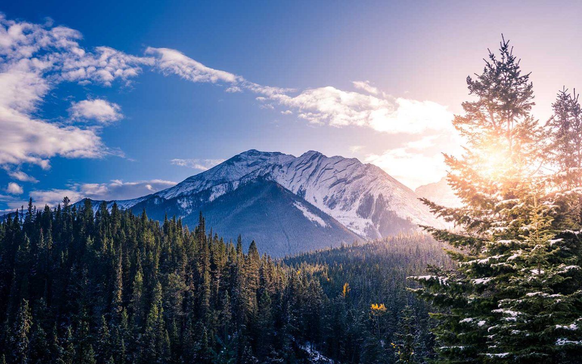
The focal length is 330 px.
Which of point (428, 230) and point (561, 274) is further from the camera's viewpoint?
point (428, 230)

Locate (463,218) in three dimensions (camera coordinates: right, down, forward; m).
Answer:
(8.46, 1.79, 15.93)

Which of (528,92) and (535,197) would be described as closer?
(535,197)

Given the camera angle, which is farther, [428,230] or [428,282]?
[428,230]

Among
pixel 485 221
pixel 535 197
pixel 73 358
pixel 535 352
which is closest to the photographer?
pixel 535 352

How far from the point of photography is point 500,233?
1343cm

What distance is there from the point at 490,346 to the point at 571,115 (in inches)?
903

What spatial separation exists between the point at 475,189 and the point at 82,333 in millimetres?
92163

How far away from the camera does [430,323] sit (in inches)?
3137

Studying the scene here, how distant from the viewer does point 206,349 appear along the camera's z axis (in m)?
76.2

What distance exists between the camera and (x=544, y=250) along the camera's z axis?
38.9 ft

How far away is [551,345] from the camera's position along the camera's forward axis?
10.4 m

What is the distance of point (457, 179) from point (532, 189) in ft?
10.3

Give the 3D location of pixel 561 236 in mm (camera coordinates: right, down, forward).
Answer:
(11191, 2265, 13453)

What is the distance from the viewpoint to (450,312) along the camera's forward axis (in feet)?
58.0

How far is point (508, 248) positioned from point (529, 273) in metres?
1.91

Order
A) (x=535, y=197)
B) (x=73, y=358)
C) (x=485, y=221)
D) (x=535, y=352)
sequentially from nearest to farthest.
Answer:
(x=535, y=352) < (x=535, y=197) < (x=485, y=221) < (x=73, y=358)

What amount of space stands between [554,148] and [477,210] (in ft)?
19.3

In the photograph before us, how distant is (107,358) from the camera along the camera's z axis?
75.8m

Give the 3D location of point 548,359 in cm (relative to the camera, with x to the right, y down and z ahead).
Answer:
(819, 564, 1036)

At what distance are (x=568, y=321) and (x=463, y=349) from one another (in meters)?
3.80

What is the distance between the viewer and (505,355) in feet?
35.2

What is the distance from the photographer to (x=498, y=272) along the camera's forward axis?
13.8 m
